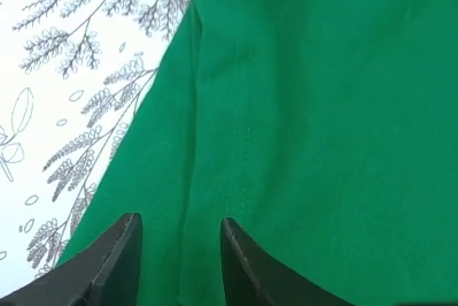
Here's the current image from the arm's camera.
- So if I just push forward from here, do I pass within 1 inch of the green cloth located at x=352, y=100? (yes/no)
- no
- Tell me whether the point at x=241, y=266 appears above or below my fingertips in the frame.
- below
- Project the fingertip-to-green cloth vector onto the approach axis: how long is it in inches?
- about 2.2 inches
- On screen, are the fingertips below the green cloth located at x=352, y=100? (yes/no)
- yes
